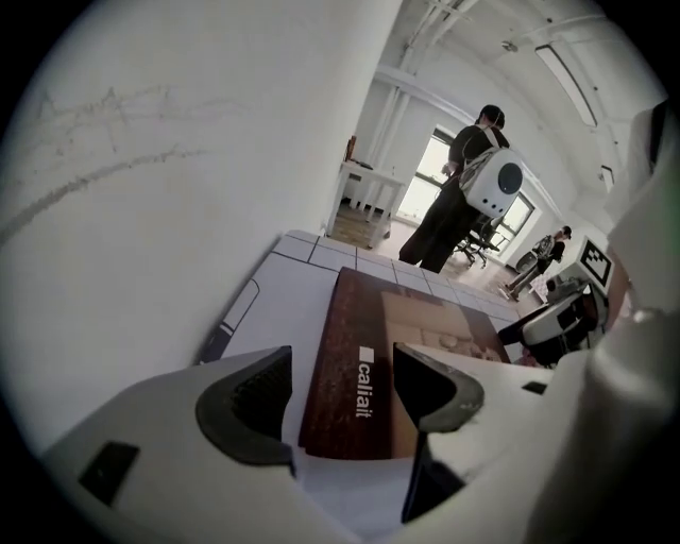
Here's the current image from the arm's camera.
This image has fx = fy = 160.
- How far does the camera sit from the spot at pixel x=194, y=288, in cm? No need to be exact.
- 9 centimeters
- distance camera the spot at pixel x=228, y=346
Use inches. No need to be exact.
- 4 inches
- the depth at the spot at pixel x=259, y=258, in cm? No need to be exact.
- 20 centimeters
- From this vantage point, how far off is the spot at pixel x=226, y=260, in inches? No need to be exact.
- 5 inches
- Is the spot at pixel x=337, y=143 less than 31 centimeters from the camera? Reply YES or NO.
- NO
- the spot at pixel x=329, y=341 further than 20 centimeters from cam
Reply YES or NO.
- NO
